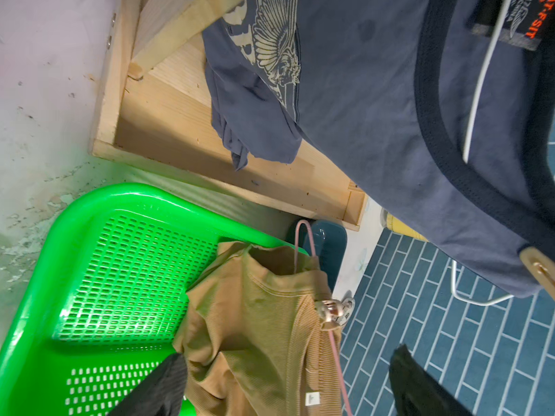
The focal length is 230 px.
Operator: On the screen, to get to the tan cloth seen at (253, 342), which vertical direction does the green basket seen at (132, 241) need to take?
A. up
B. down
Robot: B
Operator: Which direction, right or left, would a robot push the green basket seen at (132, 241) to get it to the tan cloth seen at (253, 342)?
A. right
B. left
Robot: A
